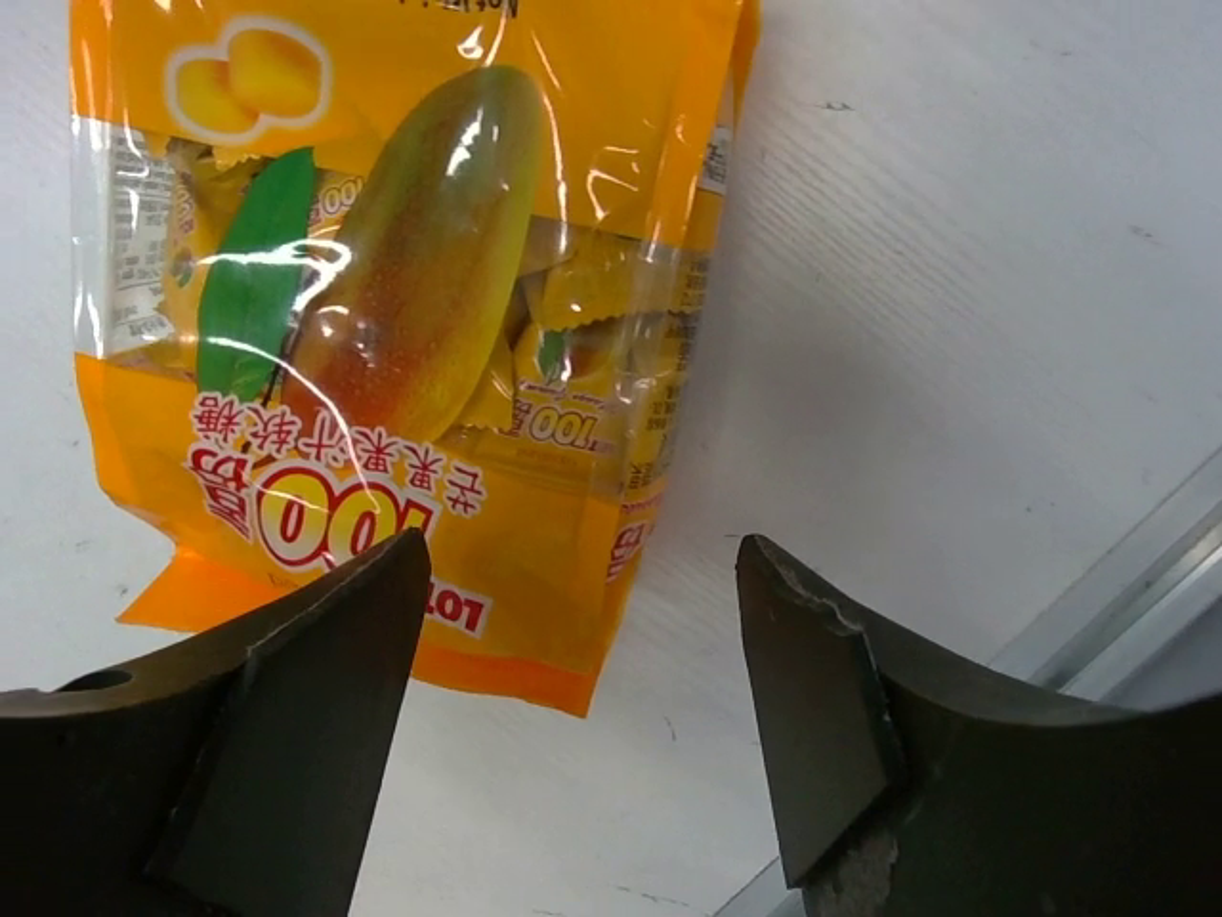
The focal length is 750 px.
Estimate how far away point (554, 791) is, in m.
0.245
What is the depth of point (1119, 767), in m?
0.043
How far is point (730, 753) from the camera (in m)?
0.229
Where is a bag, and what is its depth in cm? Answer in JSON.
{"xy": [392, 243], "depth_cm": 14.6}
